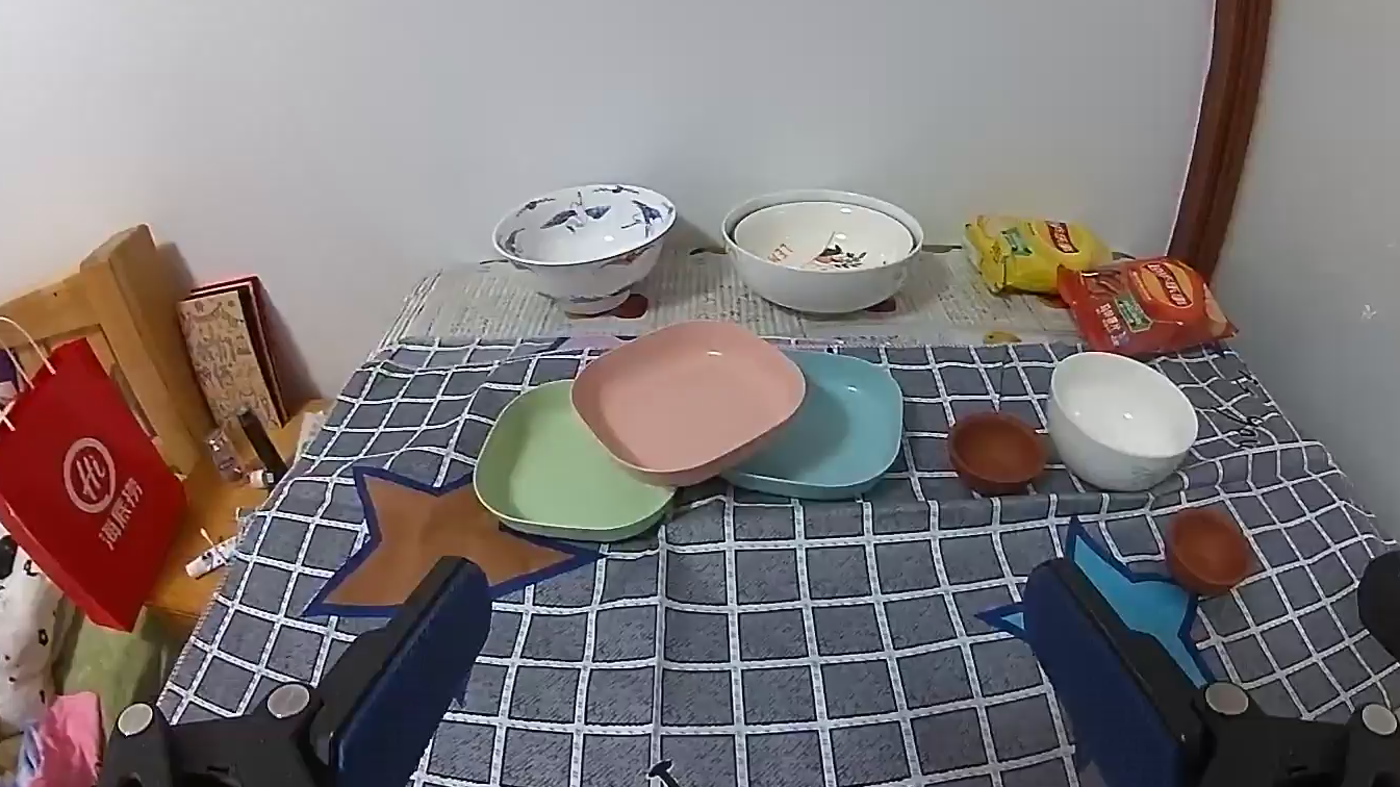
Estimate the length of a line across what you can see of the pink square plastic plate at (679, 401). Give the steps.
True span: about 13.6 cm
Opposite edges: (606, 447), (772, 346)
Apparent span = sqrt((772 - 606)^2 + (447 - 346)^2) = 194 px
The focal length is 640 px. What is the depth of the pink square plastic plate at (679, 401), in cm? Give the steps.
Distance from the camera = focal length * true span / apparent span = 640 * 13.6 / 194 = 44.9 cm
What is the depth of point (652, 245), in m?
0.565
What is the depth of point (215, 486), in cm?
61.2
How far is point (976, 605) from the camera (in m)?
0.352
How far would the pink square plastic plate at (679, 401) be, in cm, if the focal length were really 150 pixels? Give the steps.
Distance from the camera = focal length * true span / apparent span = 150 * 13.6 / 194 = 10.5 cm
